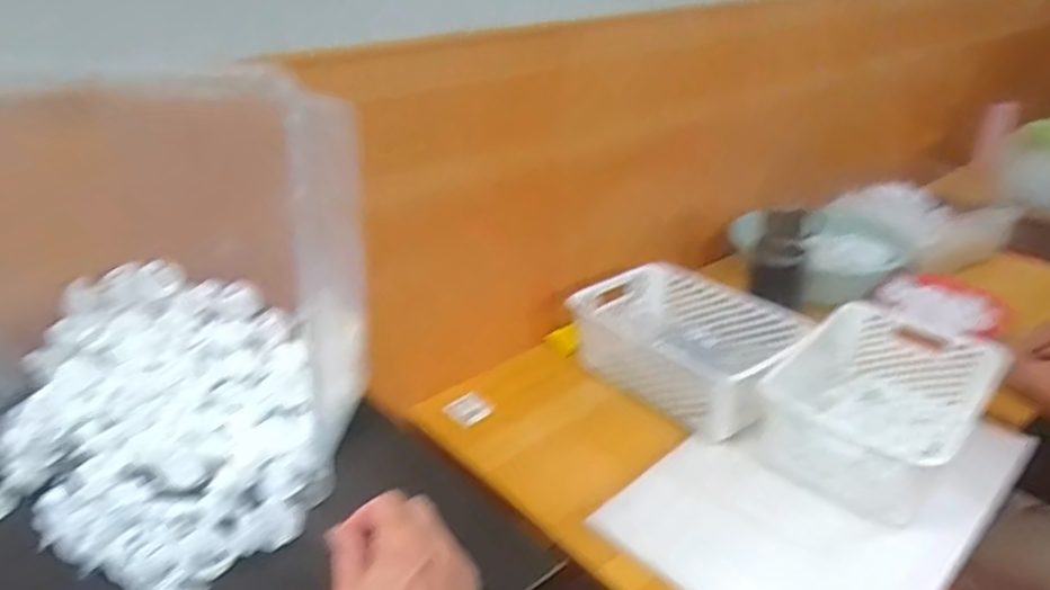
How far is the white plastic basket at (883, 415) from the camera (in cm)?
91.2
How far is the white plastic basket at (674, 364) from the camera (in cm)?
104.2
